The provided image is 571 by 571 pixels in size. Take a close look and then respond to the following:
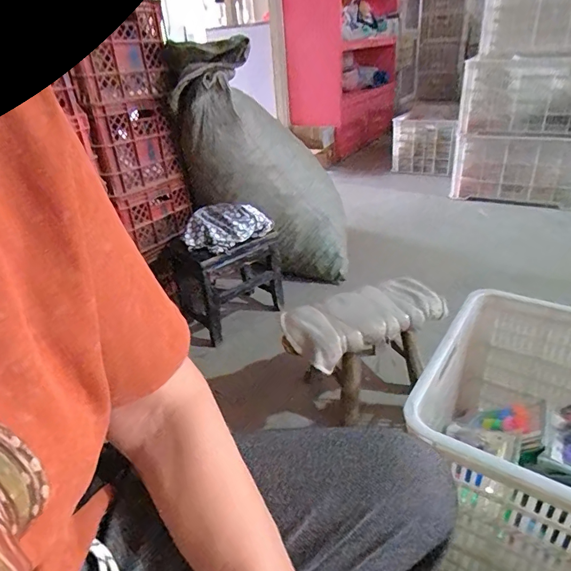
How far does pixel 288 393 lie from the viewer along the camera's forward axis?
3.668 ft

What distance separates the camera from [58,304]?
241 millimetres

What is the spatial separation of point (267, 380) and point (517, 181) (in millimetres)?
1681

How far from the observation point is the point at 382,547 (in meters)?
0.349

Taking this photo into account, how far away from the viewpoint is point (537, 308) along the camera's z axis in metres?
0.786

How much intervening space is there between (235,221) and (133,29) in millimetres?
572

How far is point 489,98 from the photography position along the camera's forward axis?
195.4cm

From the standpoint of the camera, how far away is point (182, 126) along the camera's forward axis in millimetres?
1263

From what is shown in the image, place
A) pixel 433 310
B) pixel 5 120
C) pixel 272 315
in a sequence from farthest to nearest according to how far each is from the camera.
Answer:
pixel 272 315 → pixel 433 310 → pixel 5 120

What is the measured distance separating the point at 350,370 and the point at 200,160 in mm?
801

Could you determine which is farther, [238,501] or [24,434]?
[238,501]

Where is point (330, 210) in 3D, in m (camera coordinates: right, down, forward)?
(0.161, -0.268, 1.511)

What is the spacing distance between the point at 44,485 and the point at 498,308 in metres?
0.808

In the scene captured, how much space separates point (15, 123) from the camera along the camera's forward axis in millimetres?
211

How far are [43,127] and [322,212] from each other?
1319 millimetres

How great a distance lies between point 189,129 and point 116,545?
45.56 inches

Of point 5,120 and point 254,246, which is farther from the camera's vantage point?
point 254,246

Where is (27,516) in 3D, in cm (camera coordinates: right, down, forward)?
(-13.5, 12.1, 22.2)

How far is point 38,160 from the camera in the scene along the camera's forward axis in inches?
8.58

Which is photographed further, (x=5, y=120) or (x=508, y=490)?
(x=508, y=490)

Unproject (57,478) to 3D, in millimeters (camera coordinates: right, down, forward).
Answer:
(-129, 109, 239)

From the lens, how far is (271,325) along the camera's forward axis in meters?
1.437

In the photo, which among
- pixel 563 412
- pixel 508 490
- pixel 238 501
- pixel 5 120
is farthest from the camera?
pixel 563 412
